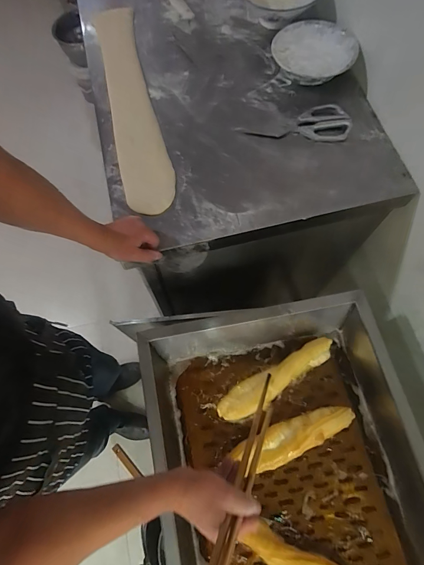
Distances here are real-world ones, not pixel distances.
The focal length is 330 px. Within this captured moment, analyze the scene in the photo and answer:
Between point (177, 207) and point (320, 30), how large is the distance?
531 mm

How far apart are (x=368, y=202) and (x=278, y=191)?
17.2 cm

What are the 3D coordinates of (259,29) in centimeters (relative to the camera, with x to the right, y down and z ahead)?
(10.9, -61.2, 84.2)

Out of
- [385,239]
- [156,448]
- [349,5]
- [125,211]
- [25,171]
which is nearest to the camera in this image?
[25,171]

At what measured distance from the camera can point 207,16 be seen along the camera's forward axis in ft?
2.86

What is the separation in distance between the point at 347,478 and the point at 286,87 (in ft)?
2.75

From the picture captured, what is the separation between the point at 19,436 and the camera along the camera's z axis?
382mm

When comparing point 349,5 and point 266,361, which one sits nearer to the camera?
point 266,361

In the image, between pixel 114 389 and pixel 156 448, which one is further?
pixel 114 389

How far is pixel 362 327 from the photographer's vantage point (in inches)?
28.95

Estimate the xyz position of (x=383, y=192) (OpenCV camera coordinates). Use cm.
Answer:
(32.6, -17.3, 68.4)

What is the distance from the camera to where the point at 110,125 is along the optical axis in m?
0.75

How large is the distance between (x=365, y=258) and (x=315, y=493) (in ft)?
1.80

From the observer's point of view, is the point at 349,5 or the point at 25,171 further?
the point at 349,5

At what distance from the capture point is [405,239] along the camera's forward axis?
0.79 meters

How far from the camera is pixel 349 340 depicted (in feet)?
2.48

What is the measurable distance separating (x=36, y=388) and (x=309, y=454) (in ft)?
1.79

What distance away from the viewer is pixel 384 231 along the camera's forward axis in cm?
81.1

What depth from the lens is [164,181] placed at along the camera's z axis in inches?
27.25

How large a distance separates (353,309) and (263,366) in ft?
0.73

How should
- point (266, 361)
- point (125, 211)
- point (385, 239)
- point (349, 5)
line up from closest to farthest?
point (125, 211) → point (266, 361) → point (385, 239) → point (349, 5)

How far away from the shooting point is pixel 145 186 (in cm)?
68.6

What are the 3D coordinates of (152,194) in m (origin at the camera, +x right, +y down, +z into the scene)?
(-0.127, -0.181, 0.679)
